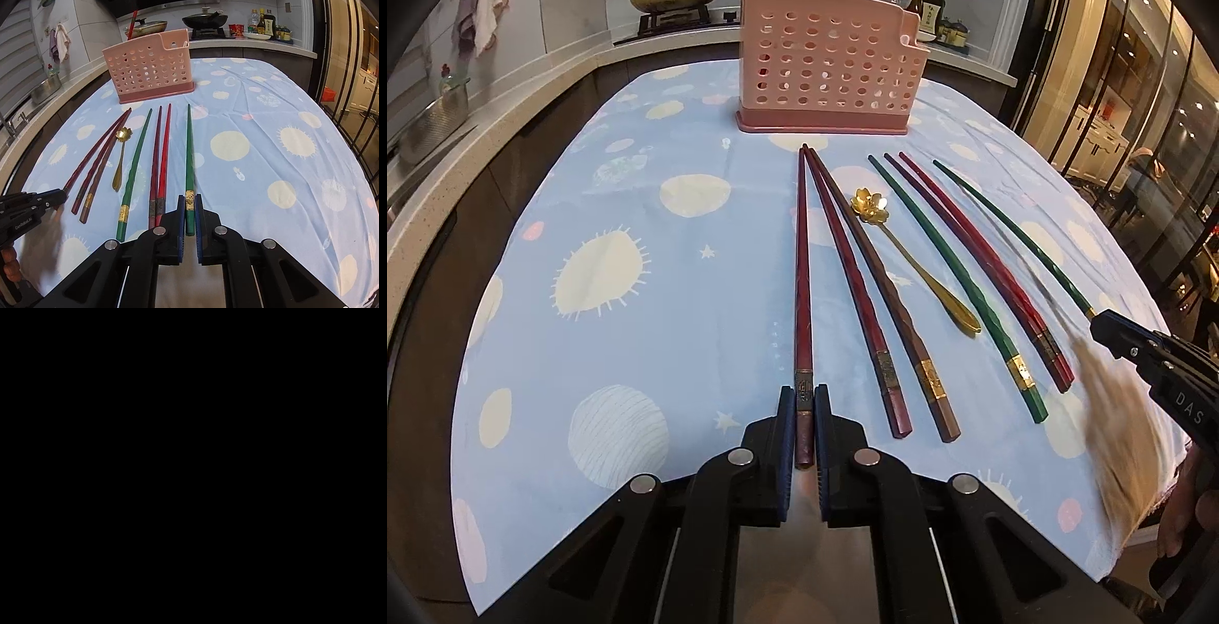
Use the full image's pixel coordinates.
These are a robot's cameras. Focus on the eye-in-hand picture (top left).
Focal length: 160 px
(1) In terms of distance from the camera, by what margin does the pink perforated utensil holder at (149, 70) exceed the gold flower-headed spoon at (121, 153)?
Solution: About 2.8 in
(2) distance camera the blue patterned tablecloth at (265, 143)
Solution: About 7.8 in
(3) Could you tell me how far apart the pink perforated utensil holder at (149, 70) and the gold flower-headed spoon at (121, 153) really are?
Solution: About 7.5 in
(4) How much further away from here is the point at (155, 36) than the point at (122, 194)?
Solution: About 2.7 in
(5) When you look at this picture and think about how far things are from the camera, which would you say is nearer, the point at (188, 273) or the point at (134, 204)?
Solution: The point at (188, 273)
